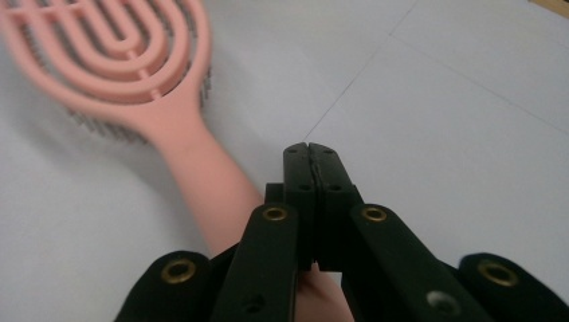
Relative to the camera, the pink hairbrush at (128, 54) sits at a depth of 115 millimeters.
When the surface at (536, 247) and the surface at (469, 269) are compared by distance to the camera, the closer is the surface at (469, 269).
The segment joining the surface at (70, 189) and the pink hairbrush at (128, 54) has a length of 59 millimeters.
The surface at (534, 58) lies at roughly 218 millimeters from the camera.
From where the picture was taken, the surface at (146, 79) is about 112 millimeters away.
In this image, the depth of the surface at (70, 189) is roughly 116 millimeters.
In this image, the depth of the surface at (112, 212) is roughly 115 millimeters.
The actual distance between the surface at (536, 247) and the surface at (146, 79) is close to 191 millimeters.
